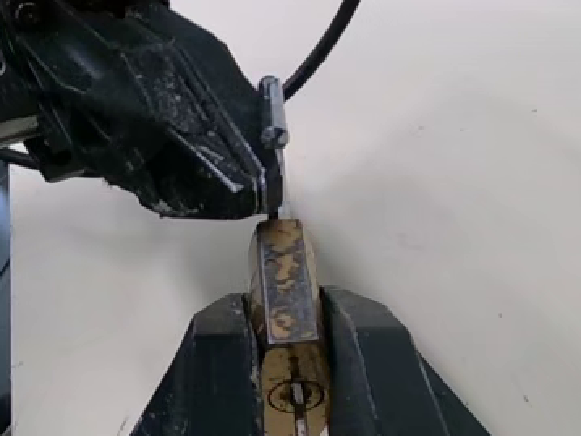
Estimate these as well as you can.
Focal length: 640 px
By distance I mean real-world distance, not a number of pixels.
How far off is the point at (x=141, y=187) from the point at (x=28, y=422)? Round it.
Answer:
Straight line: 17 centimetres.
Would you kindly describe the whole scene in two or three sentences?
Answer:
Dark gripper fingers reach in from the bottom of the view and hold a worn, gold-coloured object with a silvery metal part above it. A scuffed black piece of equipment with a dark cable is at the upper left. Behind everything is a pale, mostly plain surface with a few small specks.
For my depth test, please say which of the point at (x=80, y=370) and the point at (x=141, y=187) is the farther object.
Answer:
The point at (x=80, y=370) is the more distant one.
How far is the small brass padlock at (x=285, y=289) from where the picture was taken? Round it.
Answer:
About 9 centimetres.
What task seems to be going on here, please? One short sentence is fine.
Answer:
A gripper seems to be holding a metal object up against a dark piece of equipment.
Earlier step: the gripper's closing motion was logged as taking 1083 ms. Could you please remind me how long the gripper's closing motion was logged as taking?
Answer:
It was logged as taking 1083 ms.
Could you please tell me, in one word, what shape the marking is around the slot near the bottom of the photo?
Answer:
Circle
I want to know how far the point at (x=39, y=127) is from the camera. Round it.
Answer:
Somewhere near 13 centimetres.
